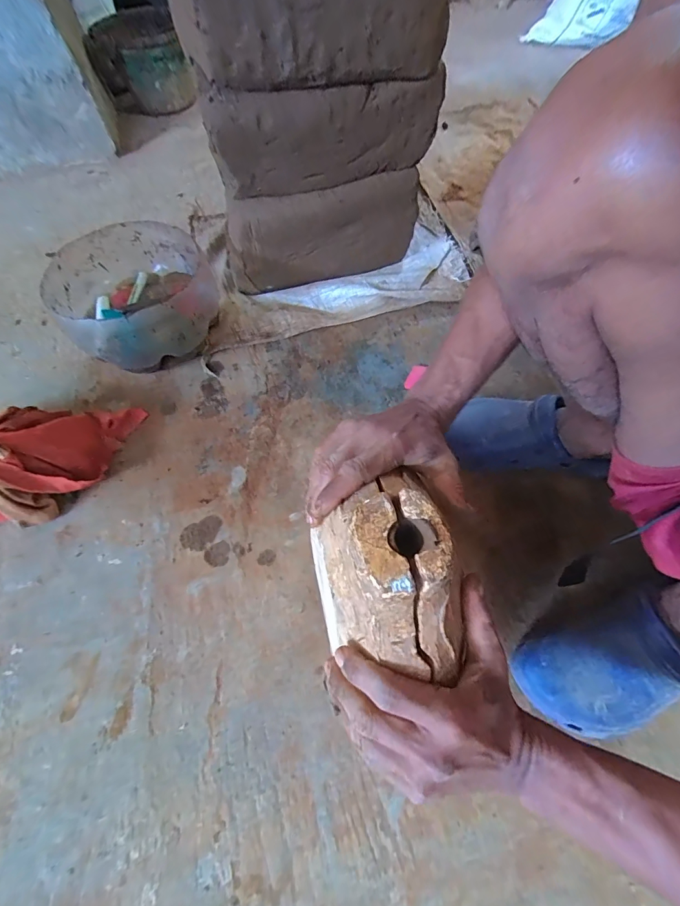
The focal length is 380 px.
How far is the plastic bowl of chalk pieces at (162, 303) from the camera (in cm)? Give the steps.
Opposite edges: (40, 294), (220, 294)
Actual size ~ 30.4 cm
Apparent size = 220 - 40 = 180 px
Distance from the camera = focal length * actual size / apparent size = 380 * 30.4 / 180 = 64.2 cm
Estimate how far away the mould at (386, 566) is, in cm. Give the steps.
Opposite edges: (400, 472), (443, 686)
Actual size ~ 15.7 cm
Apparent size = sqrt((443 - 400)**2 + (686 - 472)**2) = 218 px
Distance from the camera = focal length * actual size / apparent size = 380 * 15.7 / 218 = 27.4 cm
